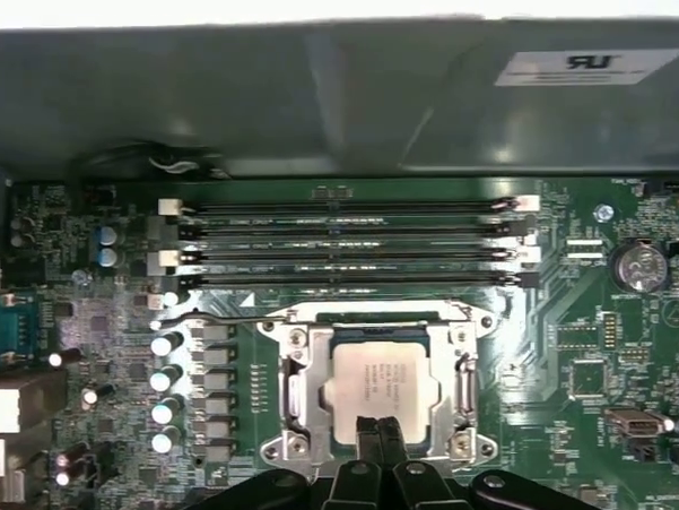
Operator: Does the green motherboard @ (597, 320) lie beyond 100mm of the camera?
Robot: yes
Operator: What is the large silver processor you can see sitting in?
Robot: It is sitting in a metal-framed socket on the green circuit board.
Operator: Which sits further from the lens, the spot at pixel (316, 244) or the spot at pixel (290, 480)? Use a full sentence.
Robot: Given the spot at pixel (290, 480) and the spot at pixel (316, 244), the farther one from the lens is the spot at pixel (316, 244).
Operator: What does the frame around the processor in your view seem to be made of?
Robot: Silvery metal
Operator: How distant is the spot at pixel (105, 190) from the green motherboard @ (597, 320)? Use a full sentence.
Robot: The green motherboard @ (597, 320) and the spot at pixel (105, 190) sit about 222mm from each other.
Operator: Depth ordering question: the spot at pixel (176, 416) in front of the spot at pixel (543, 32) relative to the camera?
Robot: no
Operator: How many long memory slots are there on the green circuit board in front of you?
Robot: Four slots
